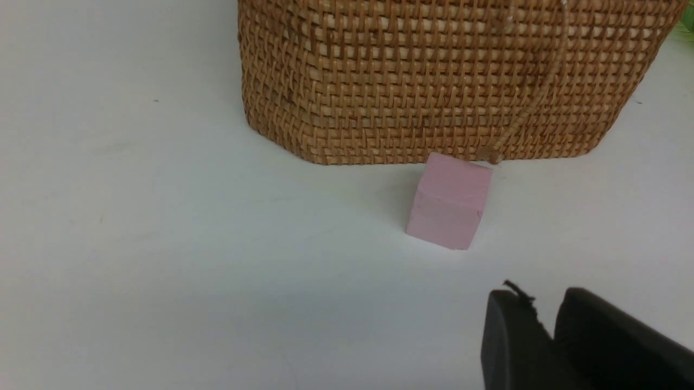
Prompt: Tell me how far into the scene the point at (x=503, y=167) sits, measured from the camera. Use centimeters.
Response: About 32.0 centimetres.

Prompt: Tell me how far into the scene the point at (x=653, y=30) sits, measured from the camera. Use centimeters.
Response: About 26.8 centimetres.

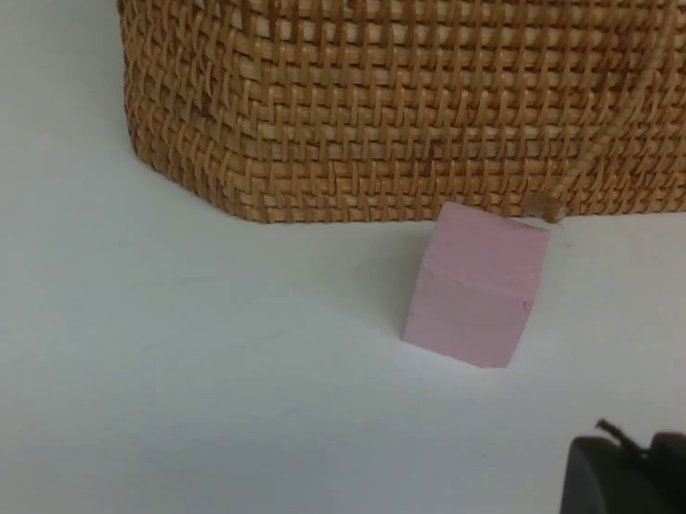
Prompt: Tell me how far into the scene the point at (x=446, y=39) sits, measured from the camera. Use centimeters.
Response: About 26.1 centimetres.

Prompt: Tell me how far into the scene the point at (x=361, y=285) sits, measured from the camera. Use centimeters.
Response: About 28.7 centimetres.

